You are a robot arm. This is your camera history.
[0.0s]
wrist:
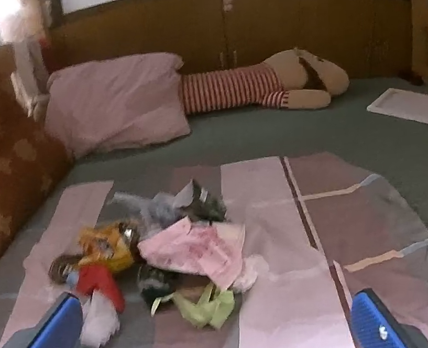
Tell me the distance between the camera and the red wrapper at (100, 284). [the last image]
42.6 centimetres
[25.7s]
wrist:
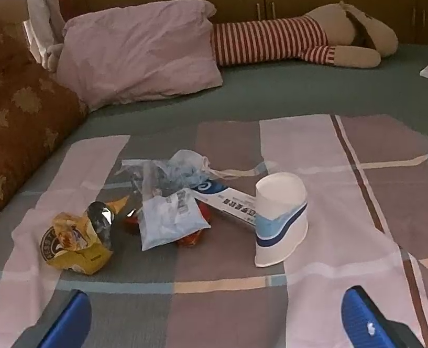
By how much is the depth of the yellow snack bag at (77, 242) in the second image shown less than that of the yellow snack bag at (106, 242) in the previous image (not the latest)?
10.6 centimetres
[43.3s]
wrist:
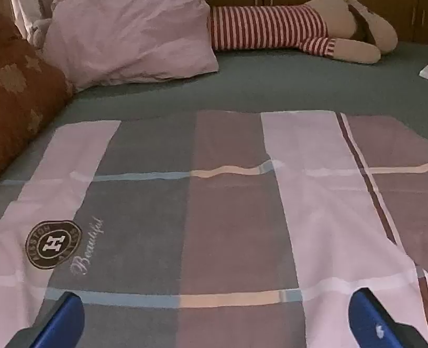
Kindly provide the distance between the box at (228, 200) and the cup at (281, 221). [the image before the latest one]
11.1 centimetres
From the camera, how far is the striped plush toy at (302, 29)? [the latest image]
94.2 centimetres
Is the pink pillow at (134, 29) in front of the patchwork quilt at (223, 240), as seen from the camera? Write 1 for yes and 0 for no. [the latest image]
0
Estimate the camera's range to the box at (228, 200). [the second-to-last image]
41.7 centimetres
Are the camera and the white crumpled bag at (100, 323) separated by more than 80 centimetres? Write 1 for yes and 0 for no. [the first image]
0
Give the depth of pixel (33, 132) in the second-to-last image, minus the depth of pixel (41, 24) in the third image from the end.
-65.6 centimetres
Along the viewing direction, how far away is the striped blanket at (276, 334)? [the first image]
36.1 centimetres
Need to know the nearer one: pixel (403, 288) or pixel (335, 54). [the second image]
pixel (403, 288)
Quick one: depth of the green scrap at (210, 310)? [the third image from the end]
38.9 centimetres
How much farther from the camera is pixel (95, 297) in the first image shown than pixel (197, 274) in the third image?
5.4 centimetres
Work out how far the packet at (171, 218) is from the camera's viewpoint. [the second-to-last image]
36.1 centimetres
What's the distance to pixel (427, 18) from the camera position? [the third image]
118.0 centimetres
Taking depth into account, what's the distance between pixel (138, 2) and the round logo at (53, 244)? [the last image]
77.8 centimetres
